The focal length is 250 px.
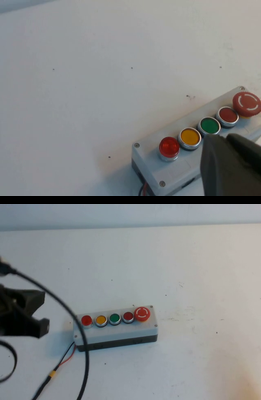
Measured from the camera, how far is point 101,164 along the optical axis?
1.301 feet

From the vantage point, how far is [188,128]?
334 mm

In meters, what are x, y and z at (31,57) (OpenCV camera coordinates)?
(-0.213, -0.097, 0.550)

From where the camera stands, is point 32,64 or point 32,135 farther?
point 32,64

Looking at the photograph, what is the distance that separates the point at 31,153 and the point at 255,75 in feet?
1.46

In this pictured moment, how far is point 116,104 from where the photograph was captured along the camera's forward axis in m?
0.47

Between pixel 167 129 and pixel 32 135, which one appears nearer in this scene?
pixel 167 129

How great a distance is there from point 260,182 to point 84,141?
367mm

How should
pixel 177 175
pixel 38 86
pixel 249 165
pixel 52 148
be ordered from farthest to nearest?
pixel 38 86
pixel 52 148
pixel 177 175
pixel 249 165

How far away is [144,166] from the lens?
326 mm

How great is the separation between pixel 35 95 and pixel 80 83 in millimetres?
89

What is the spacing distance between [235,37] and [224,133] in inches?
12.48

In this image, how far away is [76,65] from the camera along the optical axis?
532mm

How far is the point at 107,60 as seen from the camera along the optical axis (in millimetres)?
539

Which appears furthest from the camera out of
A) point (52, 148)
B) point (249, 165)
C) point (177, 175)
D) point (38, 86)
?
point (38, 86)

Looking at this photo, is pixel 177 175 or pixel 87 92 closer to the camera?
pixel 177 175

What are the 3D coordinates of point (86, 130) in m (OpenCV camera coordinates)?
(-0.073, 0.051, 0.436)

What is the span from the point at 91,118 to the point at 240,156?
0.37 m

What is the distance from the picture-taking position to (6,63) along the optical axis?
539mm

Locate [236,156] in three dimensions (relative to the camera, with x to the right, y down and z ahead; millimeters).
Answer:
(41, 21, 93)

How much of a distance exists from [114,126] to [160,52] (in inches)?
8.33

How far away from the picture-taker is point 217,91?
47.8 centimetres

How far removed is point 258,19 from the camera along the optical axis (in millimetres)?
606
